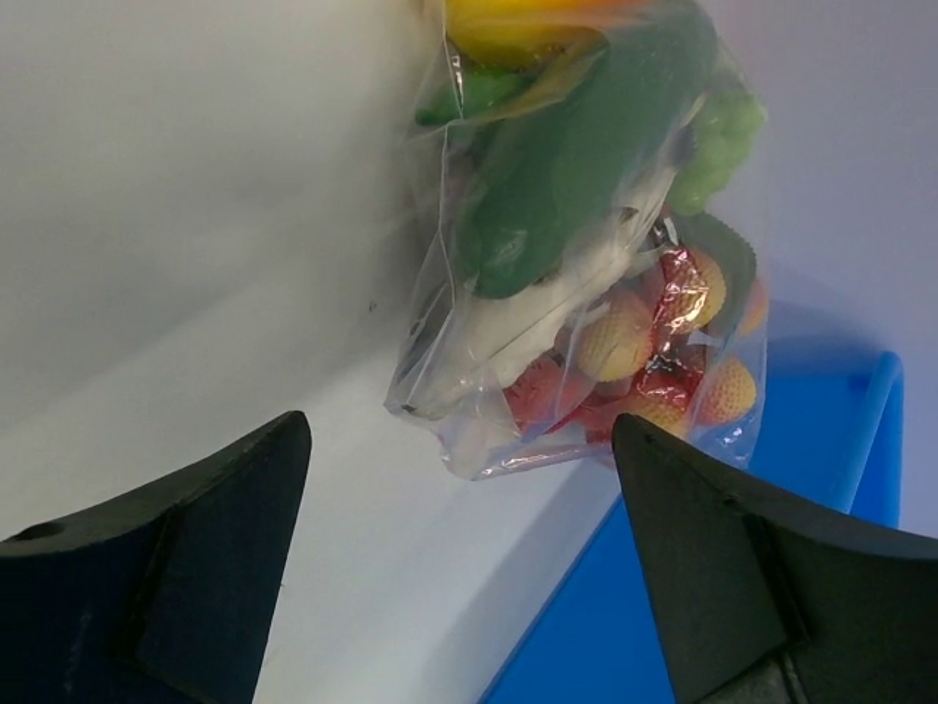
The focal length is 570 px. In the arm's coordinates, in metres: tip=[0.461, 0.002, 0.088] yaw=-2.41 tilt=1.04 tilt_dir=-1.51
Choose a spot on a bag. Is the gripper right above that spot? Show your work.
Bag: at (591, 286)
Where the gripper would land: (308, 392)
Gap right in the picture ≈ 0.067 m
Gap up in the picture ≈ 0.038 m
Picture right, in the arm's axes = (cos(yaw), sin(yaw)) = (cos(-2.41), sin(-2.41)) = (-0.744, -0.668)
Picture up, in the arm's axes = (-sin(yaw), cos(yaw)) = (0.668, -0.744)
Move = gap right × picture right + gap up × picture up = 0.067 × (-0.744, -0.668) + 0.038 × (0.668, -0.744) = (-0.024, -0.073) m
Target = tip + move = (0.461, 0.002) + (-0.024, -0.073) = (0.437, -0.071) m
Length of the move = √((-0.024)² + (-0.073)²) = 0.077 m
Lined up (within 0.02 m)? 0.077 ≥ 0.02, so no
